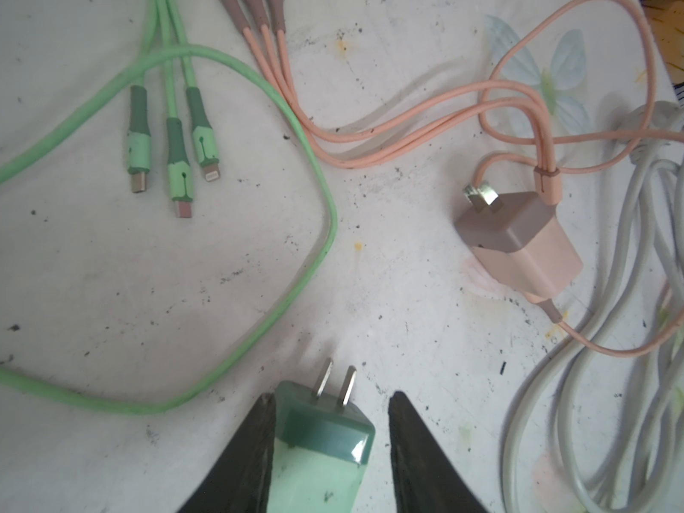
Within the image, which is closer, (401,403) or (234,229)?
(401,403)

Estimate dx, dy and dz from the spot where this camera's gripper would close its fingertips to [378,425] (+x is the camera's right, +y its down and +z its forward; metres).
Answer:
(0.020, 0.031, 0.050)

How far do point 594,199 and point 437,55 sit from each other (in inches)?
6.19

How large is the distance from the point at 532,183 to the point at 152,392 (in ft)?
0.795

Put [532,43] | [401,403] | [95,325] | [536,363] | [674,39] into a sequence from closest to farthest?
[401,403] < [95,325] < [536,363] < [532,43] < [674,39]

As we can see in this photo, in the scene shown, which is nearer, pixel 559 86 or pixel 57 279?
pixel 57 279

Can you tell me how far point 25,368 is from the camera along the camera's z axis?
3.97 inches

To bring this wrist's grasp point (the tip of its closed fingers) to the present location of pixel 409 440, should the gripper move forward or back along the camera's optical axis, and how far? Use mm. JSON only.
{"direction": "back", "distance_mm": 22}

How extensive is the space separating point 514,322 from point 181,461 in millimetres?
190

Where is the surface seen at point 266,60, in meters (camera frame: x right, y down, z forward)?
(-0.037, -0.089, 0.137)

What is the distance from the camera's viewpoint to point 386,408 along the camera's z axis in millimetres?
149

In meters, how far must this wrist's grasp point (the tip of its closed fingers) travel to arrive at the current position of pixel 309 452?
0.023

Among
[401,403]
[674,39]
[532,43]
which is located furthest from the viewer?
[674,39]

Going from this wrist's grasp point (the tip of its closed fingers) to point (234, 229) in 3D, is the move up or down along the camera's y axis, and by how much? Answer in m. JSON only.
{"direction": "up", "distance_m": 0.059}

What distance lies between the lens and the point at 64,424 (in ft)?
0.341

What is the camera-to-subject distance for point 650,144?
0.671 ft

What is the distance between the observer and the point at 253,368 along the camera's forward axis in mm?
128

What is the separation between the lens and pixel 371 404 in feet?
0.481

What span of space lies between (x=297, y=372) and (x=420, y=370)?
2.63 inches

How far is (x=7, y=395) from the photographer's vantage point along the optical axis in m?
0.099

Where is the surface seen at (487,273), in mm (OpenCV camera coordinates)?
(89, 9, 179)

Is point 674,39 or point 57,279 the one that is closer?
point 57,279

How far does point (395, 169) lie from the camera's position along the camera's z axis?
161 mm

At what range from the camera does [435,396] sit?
16.0 centimetres

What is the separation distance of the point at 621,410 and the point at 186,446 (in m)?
0.281

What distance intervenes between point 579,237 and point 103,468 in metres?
0.293

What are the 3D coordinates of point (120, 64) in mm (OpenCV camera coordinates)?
(-93, -76, 117)
